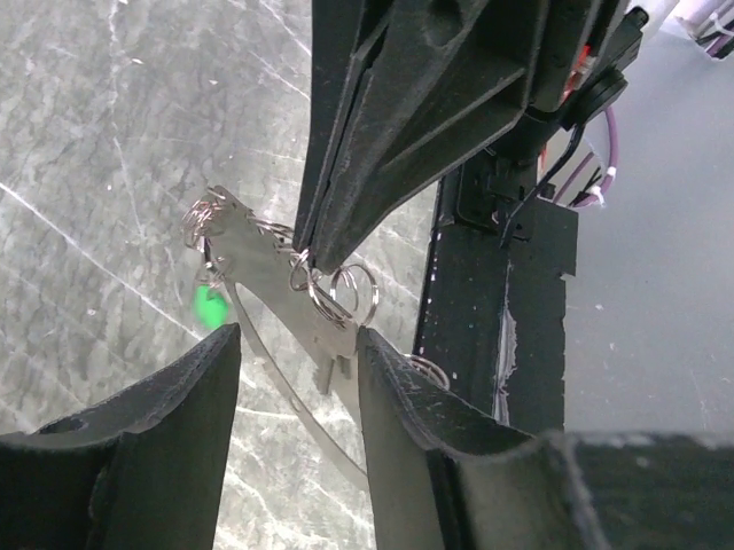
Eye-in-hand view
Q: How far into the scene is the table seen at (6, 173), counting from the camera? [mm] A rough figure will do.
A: Somewhere near 337 mm.
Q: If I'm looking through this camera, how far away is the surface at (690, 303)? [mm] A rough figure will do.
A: Close to 453 mm.
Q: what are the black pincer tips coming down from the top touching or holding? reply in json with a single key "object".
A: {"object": "metal ring"}
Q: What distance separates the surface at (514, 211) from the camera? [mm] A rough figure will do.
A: Roughly 426 mm.
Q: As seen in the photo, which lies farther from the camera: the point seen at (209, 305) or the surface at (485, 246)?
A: The surface at (485, 246) is farther.
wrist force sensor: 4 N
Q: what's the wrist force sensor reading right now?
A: 4 N
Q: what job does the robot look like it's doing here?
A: it seems to be handling small metal rings attached to a flat metal piece.
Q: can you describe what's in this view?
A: black gripper fingers stick in from the bottom edge, and another black, pincer-like tool comes down from the top towards a flat metal piece with several wire rings on it. under them is a grey marbled surface with pale veins and a small bright green spot. on the right there's a black frame-like part, a plain grey area and some purple and black wires.
